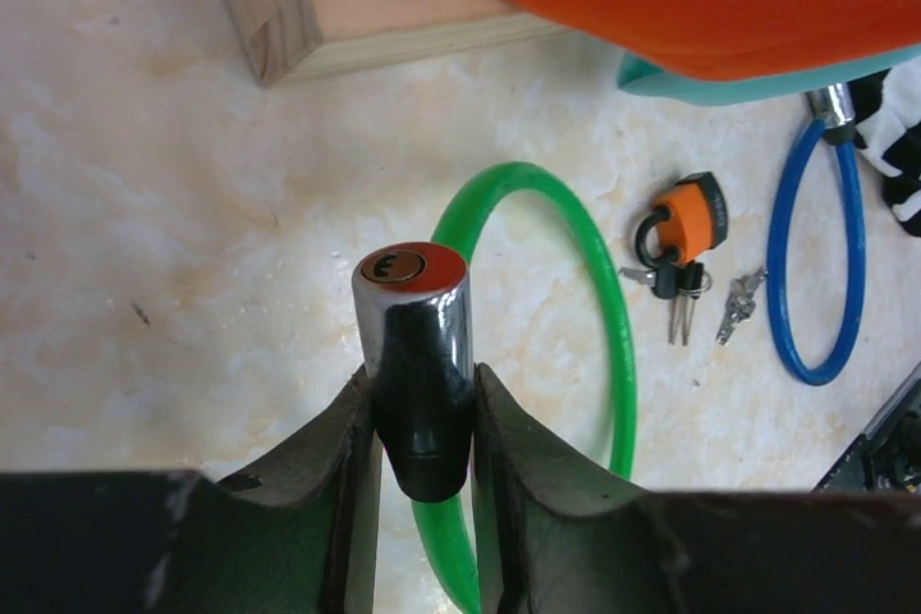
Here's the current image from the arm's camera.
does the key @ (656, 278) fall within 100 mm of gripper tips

No

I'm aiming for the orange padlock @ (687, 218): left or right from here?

Right

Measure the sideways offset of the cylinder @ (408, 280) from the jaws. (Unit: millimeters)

3 mm to the left

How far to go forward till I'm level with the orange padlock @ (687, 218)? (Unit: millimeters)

166 mm

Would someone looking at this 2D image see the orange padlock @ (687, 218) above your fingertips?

Yes

